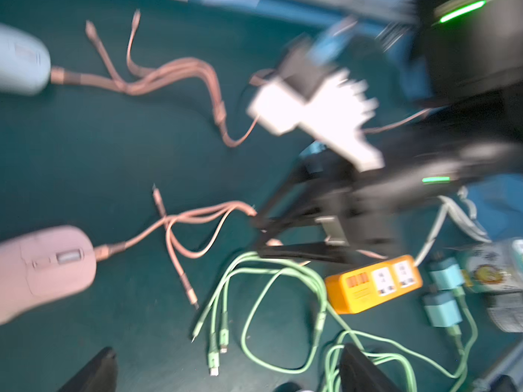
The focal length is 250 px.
camera range to the plug at (106,250): 25.8 centimetres.
gripper lateral delta to the plug at (106,250): 12.5 centimetres to the left.
hand lateral shift for the pink mouse at (20,274): 17.2 centimetres to the left.
